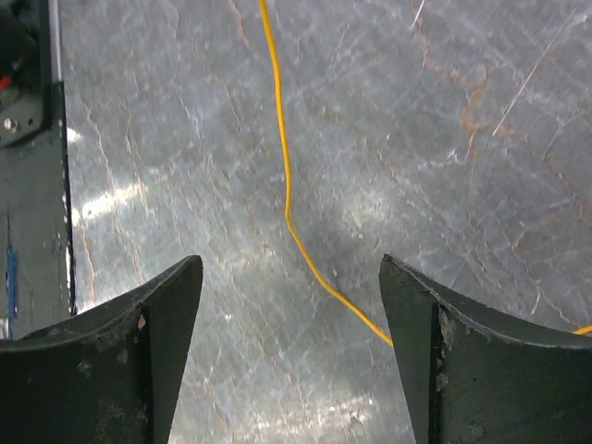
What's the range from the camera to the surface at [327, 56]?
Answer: 24.6 centimeters, roughly.
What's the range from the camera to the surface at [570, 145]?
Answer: 18.5 centimeters, roughly.
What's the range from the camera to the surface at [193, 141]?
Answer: 26.8 centimeters, roughly.
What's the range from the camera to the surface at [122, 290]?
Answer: 25.9 centimeters, roughly.
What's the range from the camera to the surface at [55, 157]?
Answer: 31.3 centimeters, roughly.
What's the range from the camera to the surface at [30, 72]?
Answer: 34.0 centimeters, roughly.
